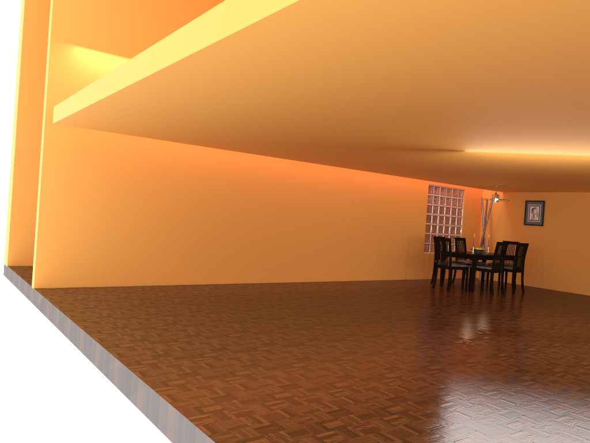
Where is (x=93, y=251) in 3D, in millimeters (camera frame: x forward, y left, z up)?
(5798, 2285, -343)

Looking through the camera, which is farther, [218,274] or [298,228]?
[298,228]

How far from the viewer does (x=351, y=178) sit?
8.07 meters

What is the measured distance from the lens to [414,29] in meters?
1.99

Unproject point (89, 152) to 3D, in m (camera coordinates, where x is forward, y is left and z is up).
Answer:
(5.72, 2.30, 0.77)

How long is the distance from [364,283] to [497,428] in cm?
548

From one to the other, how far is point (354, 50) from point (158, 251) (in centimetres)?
456

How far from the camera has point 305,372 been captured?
10.4ft

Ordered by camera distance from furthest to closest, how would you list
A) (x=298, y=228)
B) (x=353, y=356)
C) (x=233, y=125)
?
(x=298, y=228) > (x=233, y=125) > (x=353, y=356)

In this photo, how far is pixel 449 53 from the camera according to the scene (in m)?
2.24

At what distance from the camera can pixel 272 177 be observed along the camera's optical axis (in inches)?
283

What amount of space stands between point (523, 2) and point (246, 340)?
293 centimetres

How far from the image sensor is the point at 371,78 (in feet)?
8.90

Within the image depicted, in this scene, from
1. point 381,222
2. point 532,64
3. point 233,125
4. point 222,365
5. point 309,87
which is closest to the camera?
point 532,64

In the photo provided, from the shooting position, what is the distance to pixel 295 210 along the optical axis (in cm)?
746

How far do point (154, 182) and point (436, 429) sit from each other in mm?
4680

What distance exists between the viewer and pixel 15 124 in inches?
282

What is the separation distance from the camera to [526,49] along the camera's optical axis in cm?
212

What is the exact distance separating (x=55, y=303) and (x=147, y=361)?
6.70ft

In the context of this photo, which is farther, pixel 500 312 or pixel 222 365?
pixel 500 312

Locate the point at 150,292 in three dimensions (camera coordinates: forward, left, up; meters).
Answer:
(5.70, 1.61, -0.79)

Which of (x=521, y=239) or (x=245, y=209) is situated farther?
(x=521, y=239)

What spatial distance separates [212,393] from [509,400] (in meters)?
1.67
